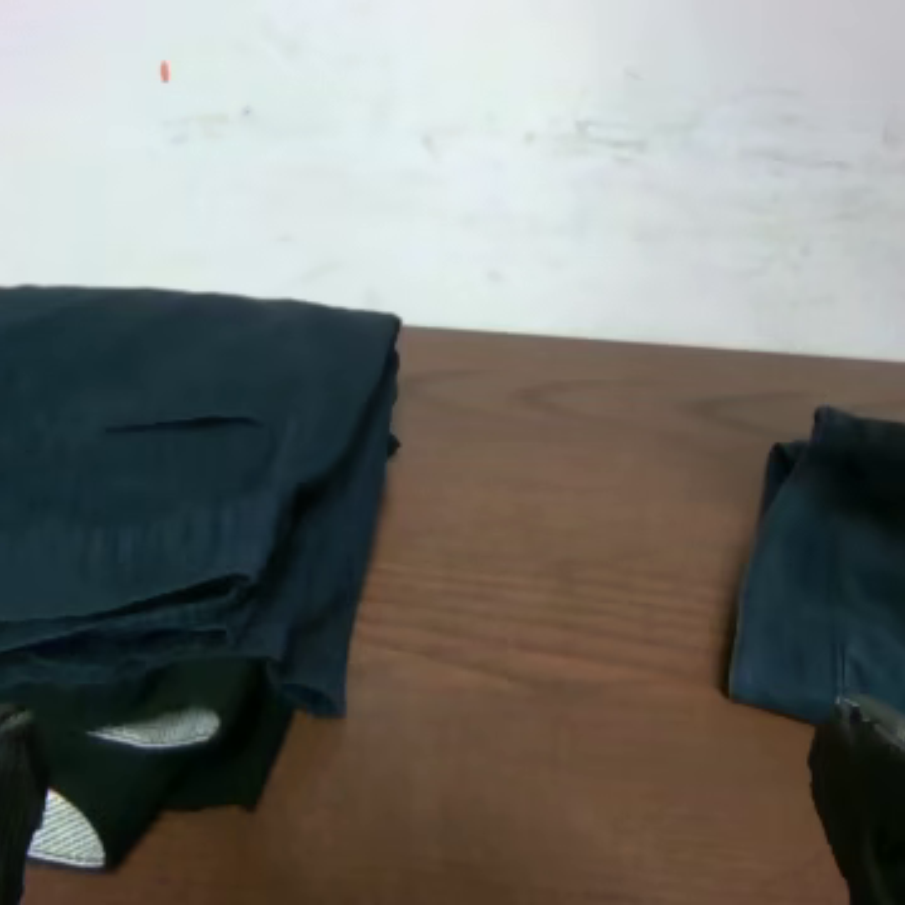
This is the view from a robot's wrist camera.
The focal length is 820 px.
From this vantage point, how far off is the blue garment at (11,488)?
around 31.5cm
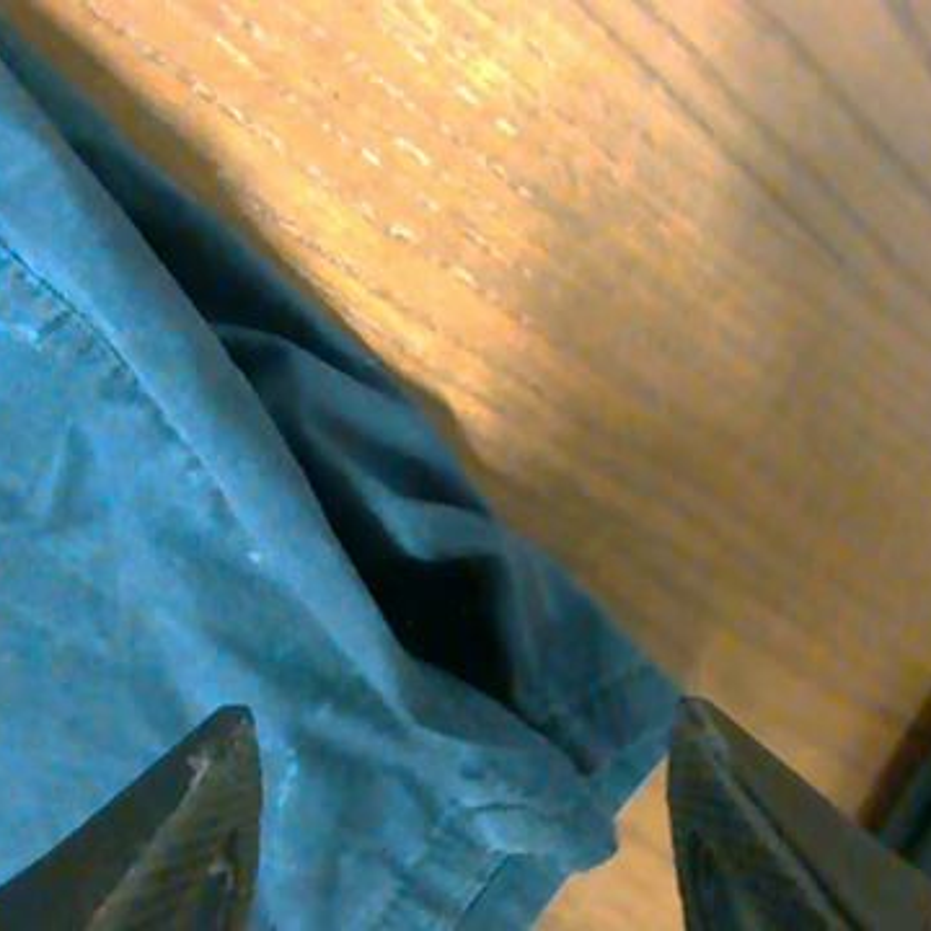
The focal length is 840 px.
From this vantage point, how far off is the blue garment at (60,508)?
around 15.8cm
